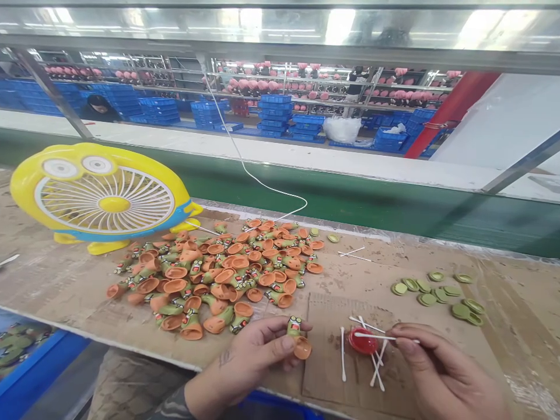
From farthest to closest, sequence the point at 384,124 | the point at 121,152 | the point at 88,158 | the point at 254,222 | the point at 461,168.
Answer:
the point at 384,124 > the point at 461,168 > the point at 254,222 > the point at 121,152 > the point at 88,158

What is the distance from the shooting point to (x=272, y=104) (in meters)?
2.919

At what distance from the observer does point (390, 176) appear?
0.839 meters

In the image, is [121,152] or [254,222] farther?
[254,222]

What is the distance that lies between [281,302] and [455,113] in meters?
2.106

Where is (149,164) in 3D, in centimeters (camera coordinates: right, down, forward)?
(-24.4, -11.2, 33.7)

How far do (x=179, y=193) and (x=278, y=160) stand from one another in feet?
2.000

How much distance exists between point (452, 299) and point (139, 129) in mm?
1797

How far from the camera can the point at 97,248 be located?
1.327 feet

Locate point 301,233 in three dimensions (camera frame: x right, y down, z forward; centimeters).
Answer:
(5.4, 8.0, 46.6)

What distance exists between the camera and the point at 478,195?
2.614 feet

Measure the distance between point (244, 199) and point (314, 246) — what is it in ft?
1.016

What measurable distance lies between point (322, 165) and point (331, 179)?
15.5 cm

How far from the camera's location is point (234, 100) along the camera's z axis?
4.834 m

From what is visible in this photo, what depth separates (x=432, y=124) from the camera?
143.2cm

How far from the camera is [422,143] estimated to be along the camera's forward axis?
1.632m

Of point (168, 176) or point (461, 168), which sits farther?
point (461, 168)

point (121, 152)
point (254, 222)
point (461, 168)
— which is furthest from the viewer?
point (461, 168)

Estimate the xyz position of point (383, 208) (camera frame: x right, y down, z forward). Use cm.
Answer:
(36.6, -0.6, 65.1)

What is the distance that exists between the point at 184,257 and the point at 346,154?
1015 millimetres

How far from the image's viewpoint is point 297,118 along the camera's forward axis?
10.381 ft

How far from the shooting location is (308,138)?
10.923 ft

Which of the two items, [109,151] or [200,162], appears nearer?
[109,151]
